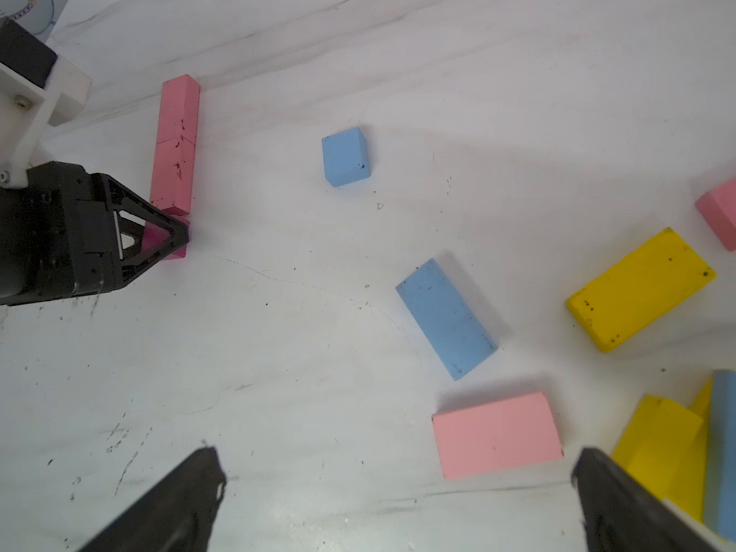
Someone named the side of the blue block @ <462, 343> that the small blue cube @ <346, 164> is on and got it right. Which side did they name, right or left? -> left
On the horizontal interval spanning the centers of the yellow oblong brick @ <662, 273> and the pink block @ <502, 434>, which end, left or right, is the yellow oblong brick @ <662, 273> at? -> right
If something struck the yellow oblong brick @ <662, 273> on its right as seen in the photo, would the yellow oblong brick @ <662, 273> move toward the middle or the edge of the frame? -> the middle
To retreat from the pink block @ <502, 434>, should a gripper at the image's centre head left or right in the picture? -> left
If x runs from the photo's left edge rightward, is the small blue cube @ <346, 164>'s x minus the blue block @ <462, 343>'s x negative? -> yes
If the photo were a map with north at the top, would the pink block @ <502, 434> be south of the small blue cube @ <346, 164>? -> yes
